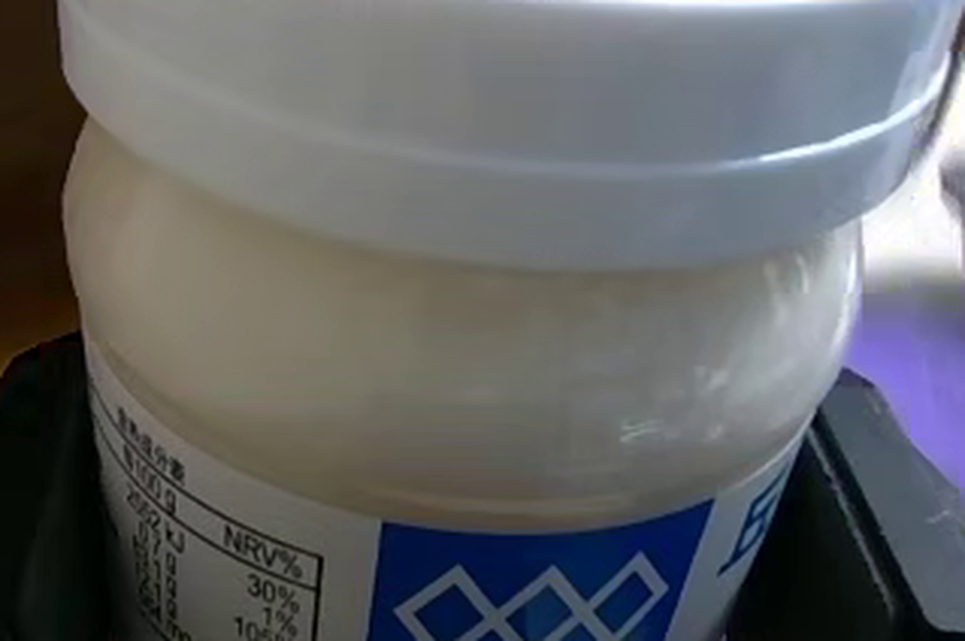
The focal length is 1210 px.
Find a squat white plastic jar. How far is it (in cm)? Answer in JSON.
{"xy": [506, 68], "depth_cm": 5.3}
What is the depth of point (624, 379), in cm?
6.2
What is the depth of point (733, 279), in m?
0.062
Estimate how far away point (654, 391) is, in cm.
6.3
